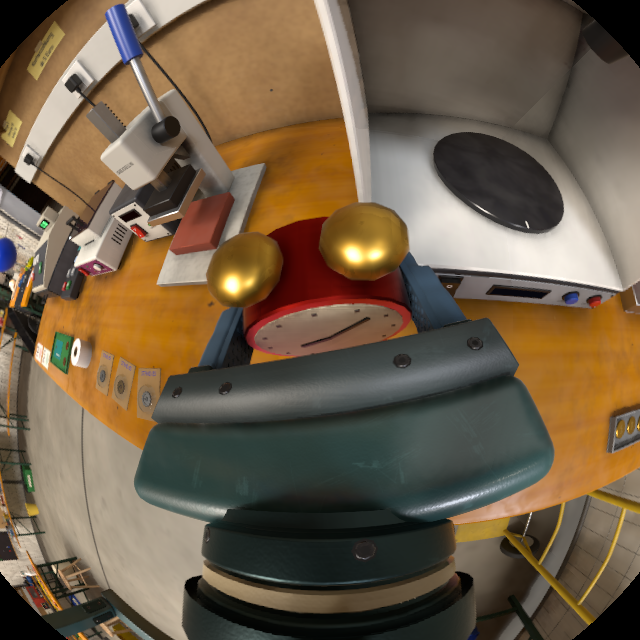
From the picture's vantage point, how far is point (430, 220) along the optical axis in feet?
0.64

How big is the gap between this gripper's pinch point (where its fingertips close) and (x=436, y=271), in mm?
105

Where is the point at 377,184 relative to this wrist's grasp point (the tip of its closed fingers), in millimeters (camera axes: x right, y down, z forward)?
(56, -111, 70)

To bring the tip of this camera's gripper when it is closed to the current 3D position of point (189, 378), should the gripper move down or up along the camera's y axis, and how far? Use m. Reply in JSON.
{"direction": "down", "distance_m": 0.048}

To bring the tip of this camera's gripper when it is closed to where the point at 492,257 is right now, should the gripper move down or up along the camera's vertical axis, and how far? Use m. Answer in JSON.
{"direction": "up", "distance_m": 0.027}

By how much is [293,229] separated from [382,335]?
0.240ft

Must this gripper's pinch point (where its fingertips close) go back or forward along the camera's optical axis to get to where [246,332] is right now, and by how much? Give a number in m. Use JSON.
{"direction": "back", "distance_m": 0.046}

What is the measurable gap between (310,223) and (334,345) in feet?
0.23

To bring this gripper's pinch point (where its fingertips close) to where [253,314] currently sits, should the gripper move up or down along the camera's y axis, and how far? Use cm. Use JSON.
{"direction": "down", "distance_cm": 2.5}

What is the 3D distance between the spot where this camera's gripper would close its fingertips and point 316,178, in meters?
0.27

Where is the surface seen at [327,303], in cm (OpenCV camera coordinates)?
(0.3, -0.6, 8.6)

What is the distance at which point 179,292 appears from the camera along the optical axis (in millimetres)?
335

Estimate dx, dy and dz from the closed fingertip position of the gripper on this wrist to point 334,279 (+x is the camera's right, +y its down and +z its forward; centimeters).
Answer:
(0.3, 1.3, -6.5)

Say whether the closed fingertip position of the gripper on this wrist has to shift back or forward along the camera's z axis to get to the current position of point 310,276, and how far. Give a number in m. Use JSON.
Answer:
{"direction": "back", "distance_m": 0.063}

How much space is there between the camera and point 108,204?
1.165ft

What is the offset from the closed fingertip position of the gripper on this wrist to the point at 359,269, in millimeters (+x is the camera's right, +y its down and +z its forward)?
(10, 11, -73)

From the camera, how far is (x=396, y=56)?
17.0 centimetres

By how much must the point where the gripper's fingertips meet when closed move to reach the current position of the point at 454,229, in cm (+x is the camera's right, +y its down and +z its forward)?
(11.8, -5.4, 3.7)

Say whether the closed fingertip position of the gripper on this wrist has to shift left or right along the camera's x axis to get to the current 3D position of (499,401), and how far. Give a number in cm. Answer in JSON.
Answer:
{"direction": "right", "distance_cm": 3.6}

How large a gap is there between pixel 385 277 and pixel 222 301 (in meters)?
0.06
